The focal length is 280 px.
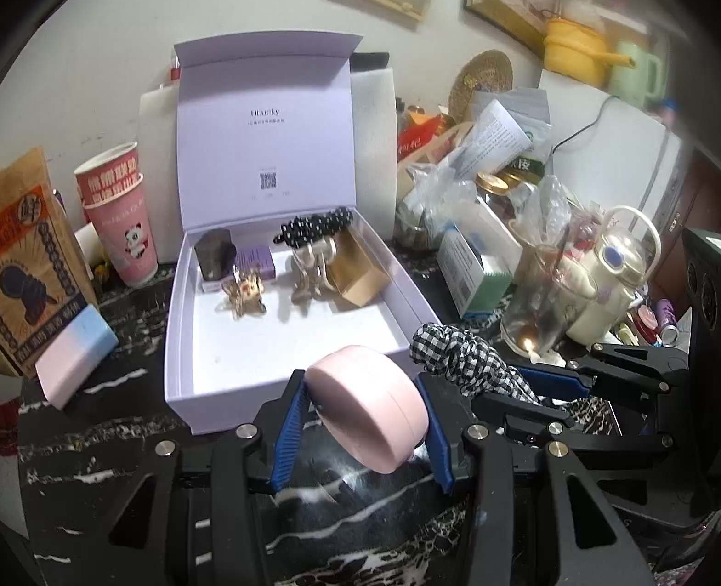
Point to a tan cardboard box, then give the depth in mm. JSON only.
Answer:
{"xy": [360, 275], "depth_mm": 279}

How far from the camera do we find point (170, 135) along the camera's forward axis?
247 millimetres

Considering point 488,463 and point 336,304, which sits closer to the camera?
point 488,463

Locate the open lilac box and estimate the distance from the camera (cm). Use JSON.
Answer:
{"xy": [253, 398], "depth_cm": 17.9}

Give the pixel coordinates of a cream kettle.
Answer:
(609, 288)

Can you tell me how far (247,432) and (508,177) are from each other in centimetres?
51.5

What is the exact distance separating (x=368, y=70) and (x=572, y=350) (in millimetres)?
470

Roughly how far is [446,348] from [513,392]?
0.143 ft

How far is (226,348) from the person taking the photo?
249mm

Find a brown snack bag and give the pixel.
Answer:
[30,265]

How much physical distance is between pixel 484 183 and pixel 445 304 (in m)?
0.22

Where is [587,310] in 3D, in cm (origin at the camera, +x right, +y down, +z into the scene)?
(29.0, 1.9, 27.3)

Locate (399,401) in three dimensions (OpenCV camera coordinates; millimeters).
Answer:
(12, 34, 83)

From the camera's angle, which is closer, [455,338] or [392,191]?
[455,338]

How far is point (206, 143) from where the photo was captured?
0.27 metres

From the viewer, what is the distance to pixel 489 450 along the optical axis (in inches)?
2.55

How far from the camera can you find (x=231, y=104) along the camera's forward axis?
26.0 centimetres

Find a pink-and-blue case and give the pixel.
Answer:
(76, 353)

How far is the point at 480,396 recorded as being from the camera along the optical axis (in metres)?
0.13

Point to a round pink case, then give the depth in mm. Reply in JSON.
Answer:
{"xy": [370, 406], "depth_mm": 78}

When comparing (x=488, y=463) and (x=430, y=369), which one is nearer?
(x=488, y=463)

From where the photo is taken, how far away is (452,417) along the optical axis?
3.30 inches

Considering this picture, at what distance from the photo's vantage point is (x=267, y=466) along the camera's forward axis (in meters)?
0.06
